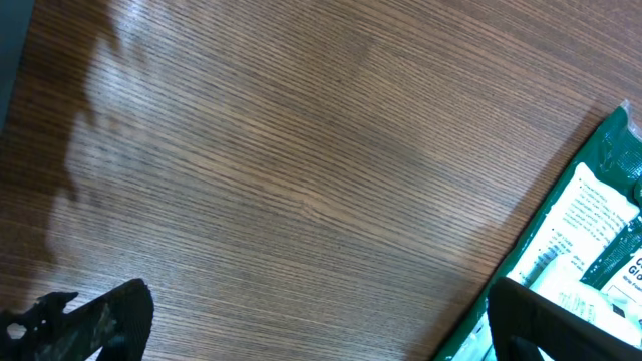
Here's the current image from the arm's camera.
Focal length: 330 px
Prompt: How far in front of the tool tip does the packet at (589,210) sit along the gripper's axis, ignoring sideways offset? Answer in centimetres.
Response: 10.1 centimetres

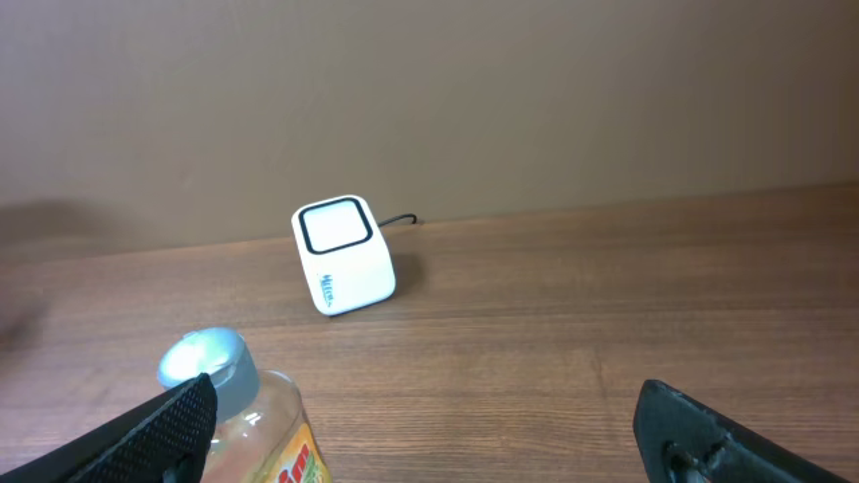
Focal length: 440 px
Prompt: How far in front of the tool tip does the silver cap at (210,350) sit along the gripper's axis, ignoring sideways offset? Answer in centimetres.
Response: 5.6 centimetres

